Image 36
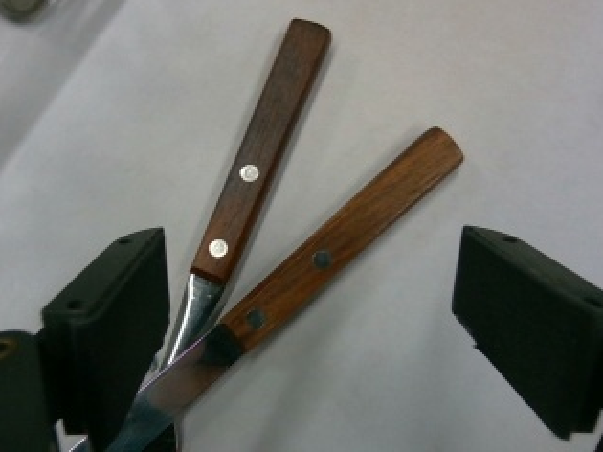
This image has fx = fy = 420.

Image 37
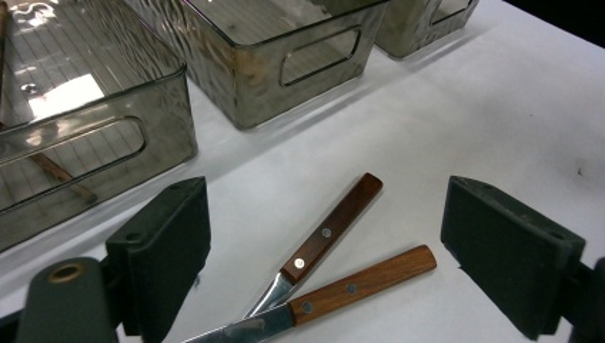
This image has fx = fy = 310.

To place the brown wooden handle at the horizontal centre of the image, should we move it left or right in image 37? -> left
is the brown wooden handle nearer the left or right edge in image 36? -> right
